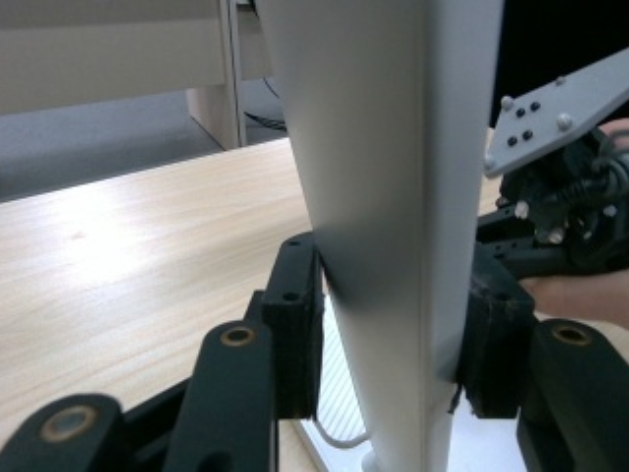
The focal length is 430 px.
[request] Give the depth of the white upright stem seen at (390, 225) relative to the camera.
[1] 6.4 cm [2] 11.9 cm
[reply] [1] 6.4 cm
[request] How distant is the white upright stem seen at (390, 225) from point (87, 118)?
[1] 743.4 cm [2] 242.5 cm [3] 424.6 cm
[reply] [2] 242.5 cm
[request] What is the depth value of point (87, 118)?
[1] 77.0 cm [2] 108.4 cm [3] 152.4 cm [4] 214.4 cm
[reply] [4] 214.4 cm
